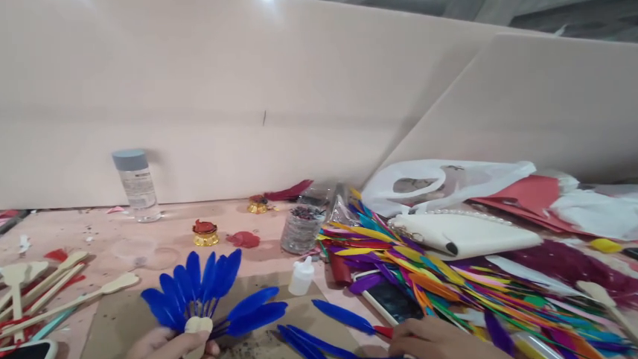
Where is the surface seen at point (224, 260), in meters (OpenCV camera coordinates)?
(-0.124, 0.144, 0.285)

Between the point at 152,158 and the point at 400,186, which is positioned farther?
the point at 400,186

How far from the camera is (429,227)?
1.701 ft

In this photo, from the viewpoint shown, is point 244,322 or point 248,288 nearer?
point 244,322

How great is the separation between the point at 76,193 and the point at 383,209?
73.5 cm

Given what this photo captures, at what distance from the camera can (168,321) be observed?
0.197m

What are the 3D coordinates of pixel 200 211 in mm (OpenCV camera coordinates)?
(-290, 101, 533)

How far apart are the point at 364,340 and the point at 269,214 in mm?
374

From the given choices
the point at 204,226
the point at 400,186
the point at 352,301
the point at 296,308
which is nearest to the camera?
the point at 296,308

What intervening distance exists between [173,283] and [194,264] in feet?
0.130

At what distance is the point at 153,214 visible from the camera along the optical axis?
0.458 metres

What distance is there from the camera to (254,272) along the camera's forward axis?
0.369 m

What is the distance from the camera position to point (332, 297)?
35.5cm

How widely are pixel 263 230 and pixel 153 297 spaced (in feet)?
0.958

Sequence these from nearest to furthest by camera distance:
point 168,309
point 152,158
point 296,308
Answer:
point 168,309 → point 296,308 → point 152,158

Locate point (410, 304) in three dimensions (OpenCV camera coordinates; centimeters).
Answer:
(13.5, 24.9, 37.1)

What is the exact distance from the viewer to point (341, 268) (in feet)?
1.308

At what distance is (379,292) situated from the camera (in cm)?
37.9

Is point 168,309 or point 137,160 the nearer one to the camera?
point 168,309

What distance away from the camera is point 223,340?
0.238 m

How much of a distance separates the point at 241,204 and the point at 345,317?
0.413 metres

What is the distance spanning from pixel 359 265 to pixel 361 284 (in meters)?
0.048

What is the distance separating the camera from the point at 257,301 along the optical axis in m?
0.249
